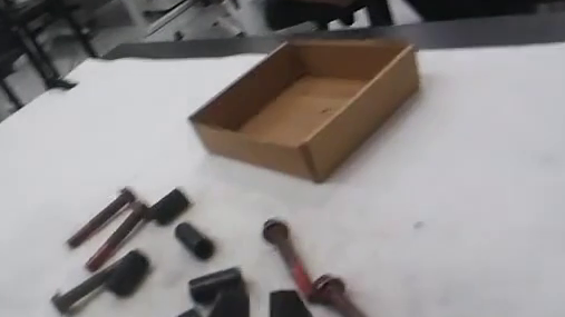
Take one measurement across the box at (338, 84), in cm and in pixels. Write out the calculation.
Real size ≈ 17.2 cm
Opposite edges: (241, 160), (397, 40)
Apparent size = sqrt((397 - 241)^2 + (160 - 40)^2) = 197 px
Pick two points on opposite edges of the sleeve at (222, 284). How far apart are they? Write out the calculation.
Real size ≈ 3.5 cm
Opposite edges: (190, 295), (241, 278)
Apparent size = sqrt((241 - 190)^2 + (295 - 278)^2) = 54 px
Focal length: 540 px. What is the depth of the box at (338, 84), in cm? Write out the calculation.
Depth = focal length * real size / apparent size = 540 * 17.2 / 197 = 47.1 cm
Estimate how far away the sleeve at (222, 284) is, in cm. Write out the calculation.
Depth = focal length * real size / apparent size = 540 * 3.5 / 54 = 35.0 cm
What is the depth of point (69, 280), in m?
0.428
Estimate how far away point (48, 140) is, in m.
0.685
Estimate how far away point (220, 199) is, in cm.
44.5
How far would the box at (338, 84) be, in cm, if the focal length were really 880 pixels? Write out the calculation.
Depth = focal length * real size / apparent size = 880 * 17.2 / 197 = 76.8 cm
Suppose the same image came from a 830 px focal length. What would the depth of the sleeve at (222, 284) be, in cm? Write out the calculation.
Depth = focal length * real size / apparent size = 830 * 3.5 / 54 = 53.8 cm
